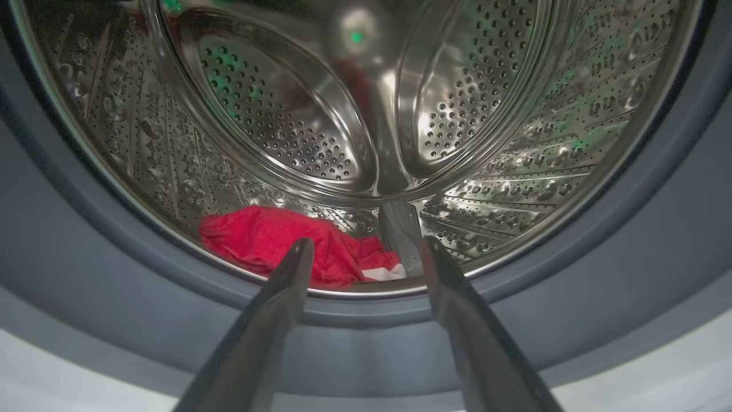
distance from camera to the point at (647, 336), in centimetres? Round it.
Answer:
13
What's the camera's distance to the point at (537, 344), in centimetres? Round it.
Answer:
16
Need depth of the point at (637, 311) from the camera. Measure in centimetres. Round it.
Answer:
14
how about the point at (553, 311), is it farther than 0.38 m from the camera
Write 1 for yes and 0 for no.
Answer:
0
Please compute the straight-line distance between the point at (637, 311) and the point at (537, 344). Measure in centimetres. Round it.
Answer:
5
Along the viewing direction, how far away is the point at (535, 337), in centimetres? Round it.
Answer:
16
